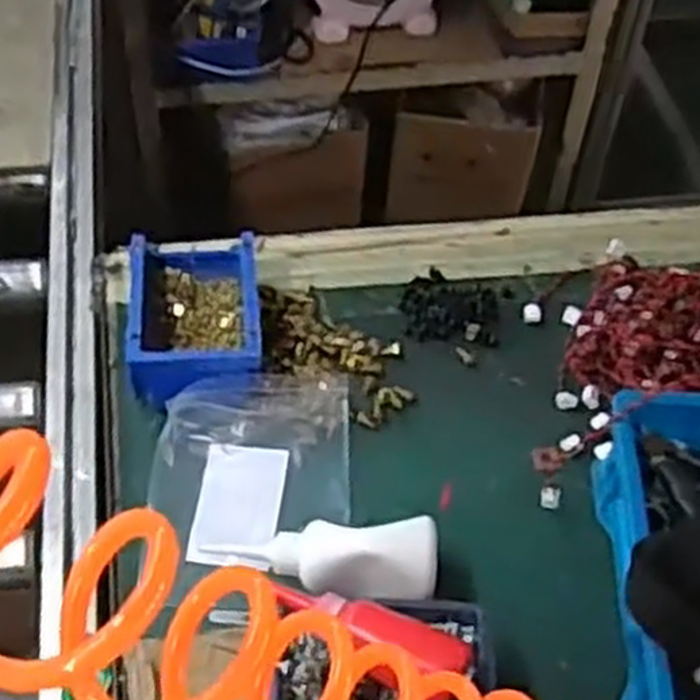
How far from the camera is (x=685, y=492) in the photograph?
75.8cm

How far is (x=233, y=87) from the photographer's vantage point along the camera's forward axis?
1838 mm

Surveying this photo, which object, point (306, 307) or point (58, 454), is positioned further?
point (306, 307)

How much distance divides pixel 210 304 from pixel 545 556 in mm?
351

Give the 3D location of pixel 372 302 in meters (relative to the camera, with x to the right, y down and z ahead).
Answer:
(0.019, -0.039, 0.955)

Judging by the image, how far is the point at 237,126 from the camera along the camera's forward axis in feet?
6.511

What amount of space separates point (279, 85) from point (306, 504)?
120.8 cm

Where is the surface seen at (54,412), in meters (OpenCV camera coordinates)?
(-0.242, 0.053, 0.881)

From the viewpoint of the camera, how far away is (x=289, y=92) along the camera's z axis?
1.927 meters

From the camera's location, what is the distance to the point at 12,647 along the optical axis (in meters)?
0.765

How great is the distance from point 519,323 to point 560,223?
0.134 metres

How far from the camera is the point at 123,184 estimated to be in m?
1.978

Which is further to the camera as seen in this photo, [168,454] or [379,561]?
[168,454]

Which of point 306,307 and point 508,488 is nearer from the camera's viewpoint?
point 508,488

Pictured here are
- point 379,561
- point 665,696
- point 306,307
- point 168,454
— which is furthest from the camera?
point 306,307

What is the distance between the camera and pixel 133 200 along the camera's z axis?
6.560 ft

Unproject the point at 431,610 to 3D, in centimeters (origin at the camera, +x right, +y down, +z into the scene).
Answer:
(5.5, 17.6, 71.0)

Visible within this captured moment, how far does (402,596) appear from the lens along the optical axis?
72.2cm

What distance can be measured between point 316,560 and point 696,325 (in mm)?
401

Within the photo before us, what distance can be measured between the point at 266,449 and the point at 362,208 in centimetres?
130.5

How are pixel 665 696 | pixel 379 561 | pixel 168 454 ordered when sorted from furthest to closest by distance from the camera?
pixel 168 454
pixel 379 561
pixel 665 696

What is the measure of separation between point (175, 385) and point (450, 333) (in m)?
0.250

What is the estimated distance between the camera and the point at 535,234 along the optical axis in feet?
3.346
